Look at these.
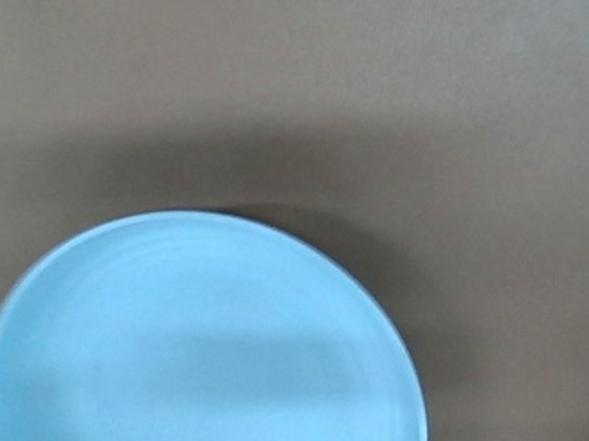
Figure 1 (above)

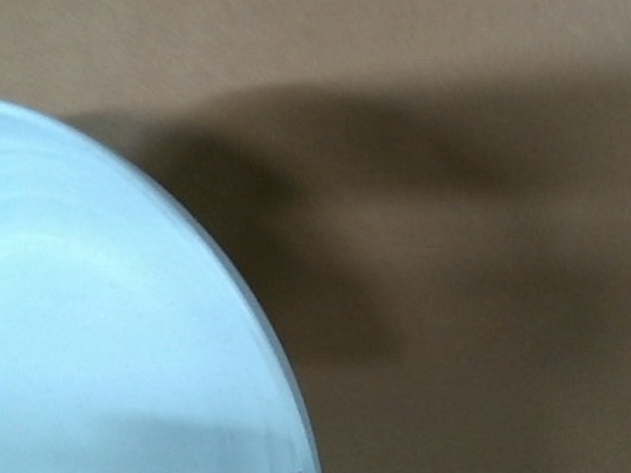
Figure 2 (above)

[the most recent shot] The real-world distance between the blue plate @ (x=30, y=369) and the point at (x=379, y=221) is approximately 0.118 metres.
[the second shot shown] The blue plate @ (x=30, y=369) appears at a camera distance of 0.214 metres.
